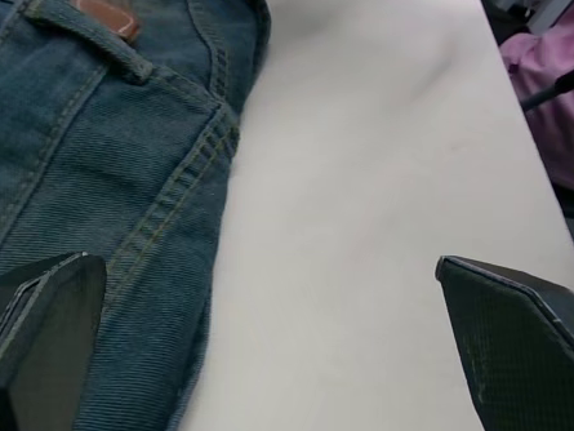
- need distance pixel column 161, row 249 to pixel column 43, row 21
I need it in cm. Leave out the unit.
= 10.8
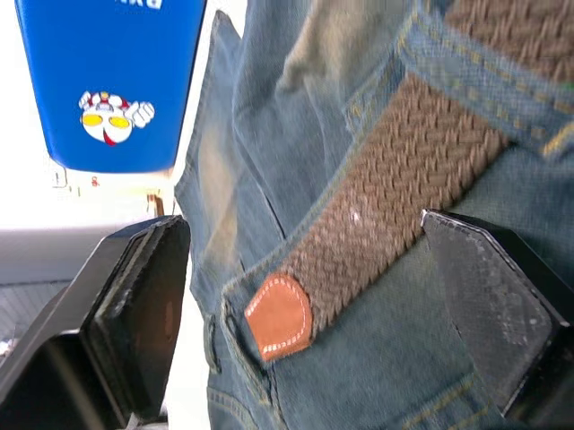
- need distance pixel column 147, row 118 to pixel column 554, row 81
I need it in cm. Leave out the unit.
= 55.8
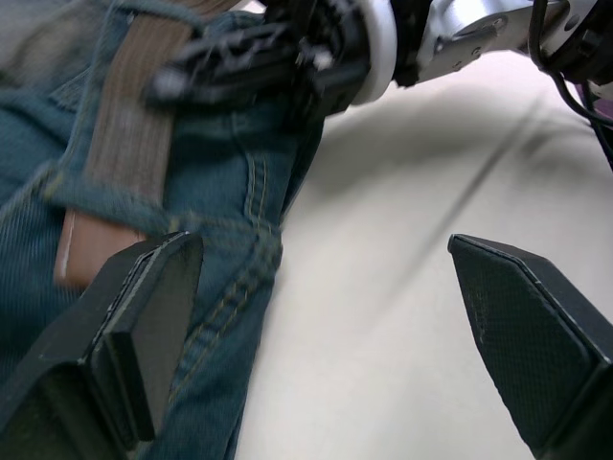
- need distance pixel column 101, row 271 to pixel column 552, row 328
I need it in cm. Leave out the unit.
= 8.1
